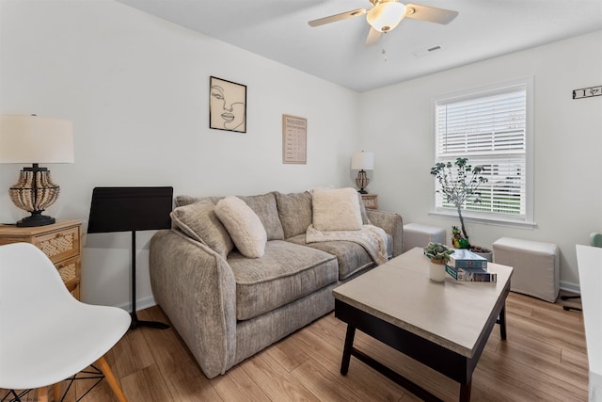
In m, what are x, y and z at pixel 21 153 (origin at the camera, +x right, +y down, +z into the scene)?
(-1.45, -0.24, 1.36)

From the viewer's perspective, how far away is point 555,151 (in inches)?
101

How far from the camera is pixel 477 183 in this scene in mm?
3092

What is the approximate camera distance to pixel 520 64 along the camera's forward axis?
8.91 feet

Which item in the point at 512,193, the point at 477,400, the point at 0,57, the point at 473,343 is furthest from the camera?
the point at 512,193

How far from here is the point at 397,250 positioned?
2842 mm

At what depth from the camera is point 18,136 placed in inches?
53.4

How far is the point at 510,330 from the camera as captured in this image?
1890mm

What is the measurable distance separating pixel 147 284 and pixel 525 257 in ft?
11.0

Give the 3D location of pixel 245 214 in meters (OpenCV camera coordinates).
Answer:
(-0.41, 0.10, 1.98)

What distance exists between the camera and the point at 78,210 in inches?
74.1

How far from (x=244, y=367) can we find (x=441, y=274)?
4.13 feet

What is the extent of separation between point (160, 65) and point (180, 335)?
2090mm

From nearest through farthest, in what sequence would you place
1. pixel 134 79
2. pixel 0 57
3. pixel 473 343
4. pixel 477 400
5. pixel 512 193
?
pixel 473 343
pixel 477 400
pixel 0 57
pixel 134 79
pixel 512 193

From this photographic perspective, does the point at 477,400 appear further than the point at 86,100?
No

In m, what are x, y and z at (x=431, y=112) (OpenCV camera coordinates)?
(1.67, -1.14, 3.38)

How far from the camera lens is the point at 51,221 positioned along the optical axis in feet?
5.13

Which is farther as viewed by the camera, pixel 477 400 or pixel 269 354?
pixel 269 354

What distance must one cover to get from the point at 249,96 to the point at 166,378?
97.0 inches

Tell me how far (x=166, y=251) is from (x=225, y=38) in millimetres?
1995

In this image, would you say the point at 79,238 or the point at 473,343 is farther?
the point at 79,238

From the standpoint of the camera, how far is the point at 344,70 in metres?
3.20

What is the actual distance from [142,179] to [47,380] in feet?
5.10
